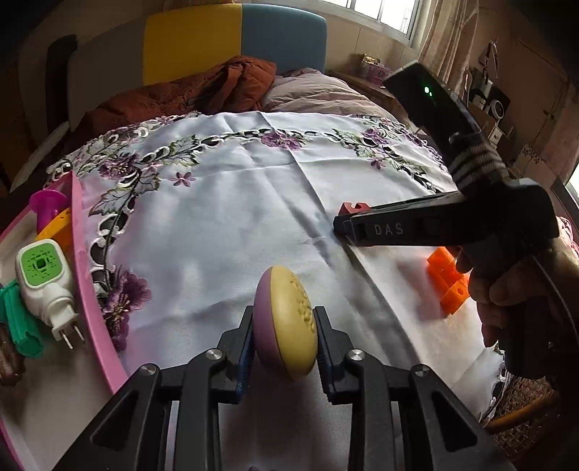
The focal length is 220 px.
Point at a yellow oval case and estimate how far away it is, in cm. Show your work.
Position in the image: (286, 320)
Endpoints: (252, 325), (315, 321)
Span in pixels = √((315 - 252)² + (325 - 321)²) = 63 px
True span ≈ 2.8 cm
Distance from the camera = focal length × true span / span in pixels = 220 × 2.8 / 63 = 9.8 cm
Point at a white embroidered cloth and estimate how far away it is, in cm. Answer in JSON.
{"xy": [224, 224], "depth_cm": 18.2}
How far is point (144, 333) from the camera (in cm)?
11.6
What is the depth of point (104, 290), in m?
0.13
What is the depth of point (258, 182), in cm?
22.3
